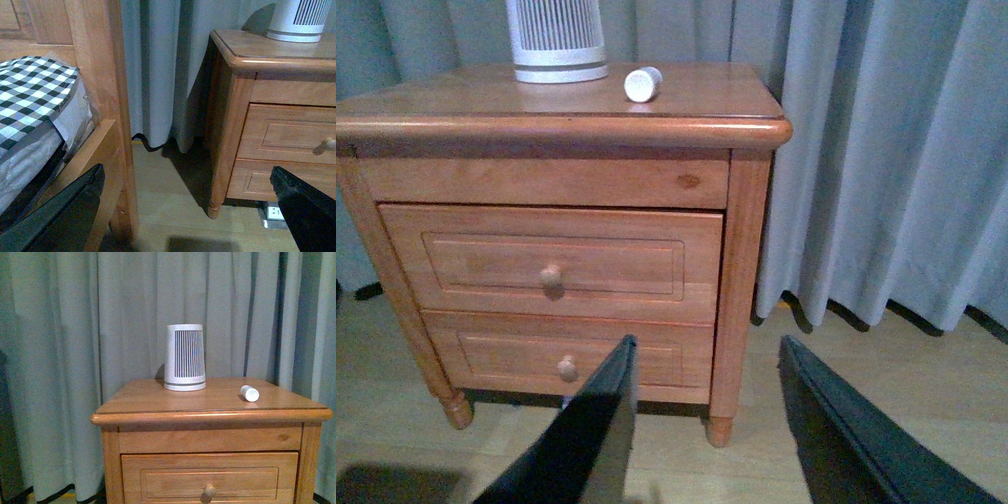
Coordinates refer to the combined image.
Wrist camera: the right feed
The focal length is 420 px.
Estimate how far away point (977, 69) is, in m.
0.636
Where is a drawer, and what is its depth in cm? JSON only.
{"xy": [474, 263], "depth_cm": 49.4}
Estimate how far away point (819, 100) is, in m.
0.688
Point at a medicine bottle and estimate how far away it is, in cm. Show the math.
Location: (643, 83)
Edge pixels: (624, 84), (658, 84)
Apparent size = 658 − 624 = 34 px
Real size ≈ 3.5 cm
Distance from the camera = focal length × real size ÷ apparent size = 420 × 3.5 ÷ 34 = 43.2 cm
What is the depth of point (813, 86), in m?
0.664
